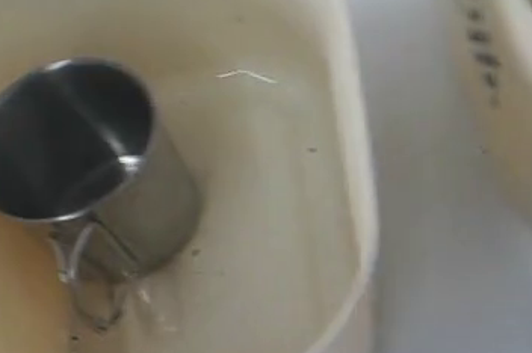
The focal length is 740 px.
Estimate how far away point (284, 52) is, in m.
0.398
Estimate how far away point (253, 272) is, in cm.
36.6
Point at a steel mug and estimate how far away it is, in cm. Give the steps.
Pixel: (73, 156)
Endpoints: (15, 83), (164, 263)
Apparent size = √((164 - 15)² + (263 - 83)²) = 234 px
Actual size ≈ 10.7 cm
Depth = focal length × actual size / apparent size = 740 × 10.7 / 234 = 33.8 cm
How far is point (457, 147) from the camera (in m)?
0.383
